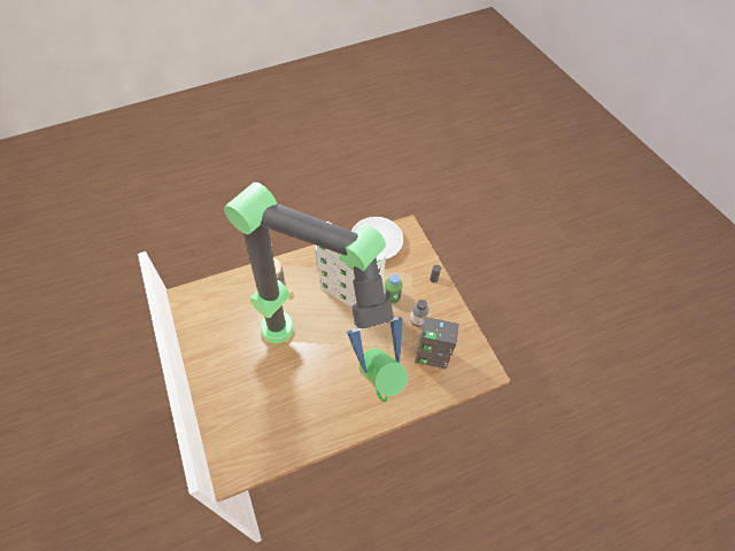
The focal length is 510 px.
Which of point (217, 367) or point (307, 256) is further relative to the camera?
point (307, 256)

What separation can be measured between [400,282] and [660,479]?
1.558 meters

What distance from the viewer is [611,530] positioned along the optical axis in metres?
2.084

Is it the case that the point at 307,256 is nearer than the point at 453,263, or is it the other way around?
the point at 307,256

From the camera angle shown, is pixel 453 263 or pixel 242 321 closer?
pixel 242 321

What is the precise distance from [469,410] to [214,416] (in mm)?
1281

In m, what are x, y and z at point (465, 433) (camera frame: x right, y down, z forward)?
(0.435, 0.699, 2.276)

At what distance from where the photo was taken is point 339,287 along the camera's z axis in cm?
159.2

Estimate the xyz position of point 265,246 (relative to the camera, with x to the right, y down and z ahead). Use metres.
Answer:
(-0.234, -0.067, 1.185)

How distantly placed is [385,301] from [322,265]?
0.398m

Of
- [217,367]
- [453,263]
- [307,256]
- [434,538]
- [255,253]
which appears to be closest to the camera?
[255,253]

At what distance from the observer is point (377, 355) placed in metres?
1.260

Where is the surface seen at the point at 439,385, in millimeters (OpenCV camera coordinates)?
(211, 322, 1511)

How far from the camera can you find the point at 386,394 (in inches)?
47.76

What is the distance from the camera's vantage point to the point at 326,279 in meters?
1.603

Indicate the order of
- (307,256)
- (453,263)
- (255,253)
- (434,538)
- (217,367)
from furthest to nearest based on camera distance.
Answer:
(453,263), (434,538), (307,256), (217,367), (255,253)

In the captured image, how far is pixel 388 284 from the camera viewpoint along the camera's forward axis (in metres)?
1.586

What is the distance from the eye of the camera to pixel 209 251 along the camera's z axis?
2.753 metres

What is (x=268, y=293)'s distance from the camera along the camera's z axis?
1.351 m

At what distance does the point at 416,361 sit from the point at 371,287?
445 mm

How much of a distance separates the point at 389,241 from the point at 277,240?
1.177 meters

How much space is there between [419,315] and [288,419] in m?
0.485

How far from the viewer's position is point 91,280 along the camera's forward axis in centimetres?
263.0
